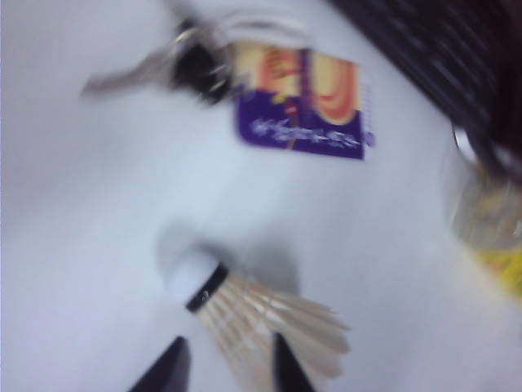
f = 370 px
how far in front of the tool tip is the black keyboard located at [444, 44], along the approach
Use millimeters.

236mm

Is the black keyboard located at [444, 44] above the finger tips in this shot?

yes

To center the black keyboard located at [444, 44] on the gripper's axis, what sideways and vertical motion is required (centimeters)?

13.9cm to the right; 4.4cm up

